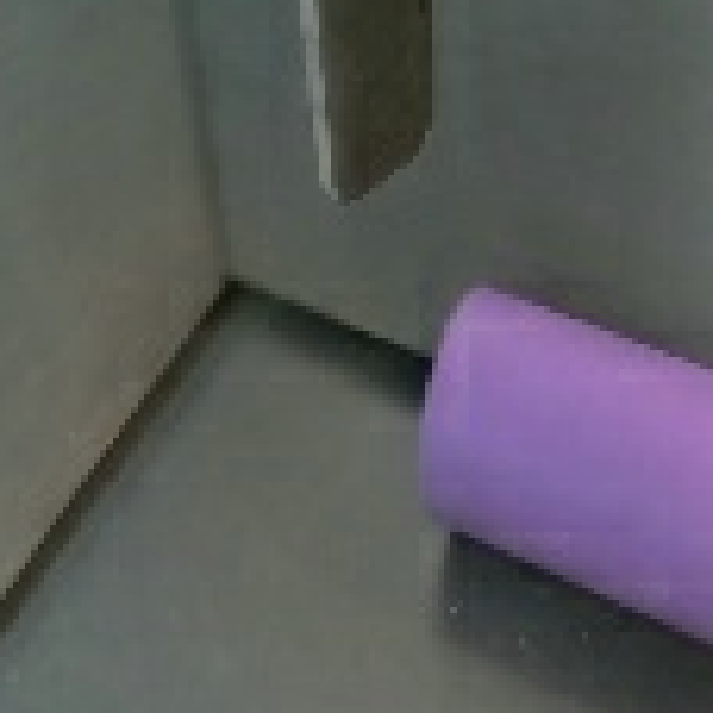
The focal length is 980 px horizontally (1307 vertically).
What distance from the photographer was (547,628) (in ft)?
0.830

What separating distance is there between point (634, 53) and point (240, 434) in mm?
143

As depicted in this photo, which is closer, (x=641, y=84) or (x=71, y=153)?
(x=641, y=84)

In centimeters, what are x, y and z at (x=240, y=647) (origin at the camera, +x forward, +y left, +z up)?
(26.5, 3.1, -5.9)

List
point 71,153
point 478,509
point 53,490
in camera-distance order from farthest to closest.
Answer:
point 71,153 → point 53,490 → point 478,509

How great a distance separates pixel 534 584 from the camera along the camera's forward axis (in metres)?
0.261

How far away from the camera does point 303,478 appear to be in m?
0.295

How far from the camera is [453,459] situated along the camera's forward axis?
24.3cm

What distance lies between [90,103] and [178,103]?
0.029 m

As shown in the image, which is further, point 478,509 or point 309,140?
point 309,140

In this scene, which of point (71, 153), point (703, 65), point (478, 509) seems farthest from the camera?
point (71, 153)

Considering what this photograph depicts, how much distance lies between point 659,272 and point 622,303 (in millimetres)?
12

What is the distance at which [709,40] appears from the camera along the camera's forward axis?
0.269 meters

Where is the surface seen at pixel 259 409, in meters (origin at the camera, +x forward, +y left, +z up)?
(0.312, 0.029, -0.013)

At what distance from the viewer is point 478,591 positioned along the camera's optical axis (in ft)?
0.862

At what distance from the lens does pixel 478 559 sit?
0.882 feet

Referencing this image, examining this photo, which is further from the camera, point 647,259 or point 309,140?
point 309,140

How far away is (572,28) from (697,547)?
0.415 ft

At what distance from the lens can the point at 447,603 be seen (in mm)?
262

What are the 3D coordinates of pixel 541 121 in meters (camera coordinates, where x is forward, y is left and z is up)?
(0.290, -0.054, 0.051)

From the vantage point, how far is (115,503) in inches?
11.77

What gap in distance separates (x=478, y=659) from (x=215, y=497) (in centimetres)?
8.9

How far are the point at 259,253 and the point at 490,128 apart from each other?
0.083m
